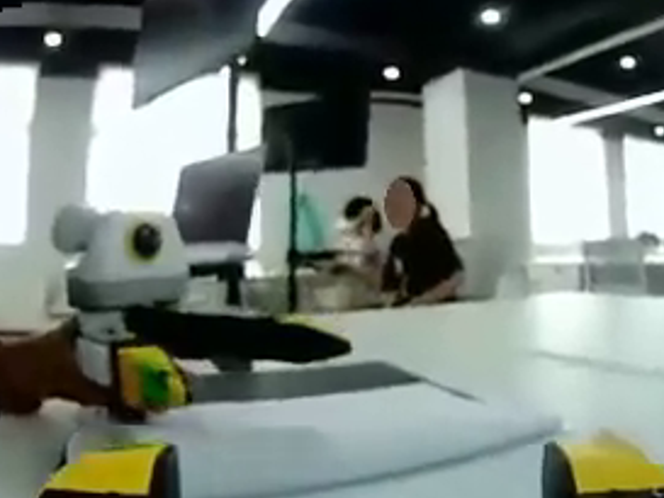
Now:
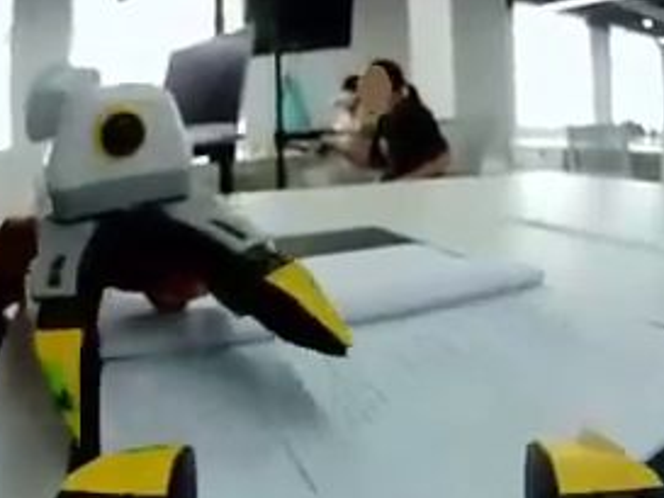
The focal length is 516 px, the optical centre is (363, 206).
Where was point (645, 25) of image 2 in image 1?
[658, 133]
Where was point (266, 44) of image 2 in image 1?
[281, 161]
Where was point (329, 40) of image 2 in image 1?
[345, 158]
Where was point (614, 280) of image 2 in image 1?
[637, 421]
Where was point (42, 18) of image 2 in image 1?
[62, 116]
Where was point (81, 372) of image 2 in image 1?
moved
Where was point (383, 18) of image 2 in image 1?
[399, 136]
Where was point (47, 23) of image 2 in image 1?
[67, 122]
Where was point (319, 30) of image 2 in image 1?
[336, 147]
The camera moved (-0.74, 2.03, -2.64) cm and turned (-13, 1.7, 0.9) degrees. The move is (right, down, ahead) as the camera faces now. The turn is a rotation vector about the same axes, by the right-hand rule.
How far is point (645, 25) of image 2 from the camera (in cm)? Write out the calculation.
In image 1: (658, 133)
Lens distortion: too large to triangulate
Depth: about 571.4 cm
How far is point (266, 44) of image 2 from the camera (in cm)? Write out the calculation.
In image 1: (281, 161)
Lens distortion: too large to triangulate
Depth: about 220.6 cm
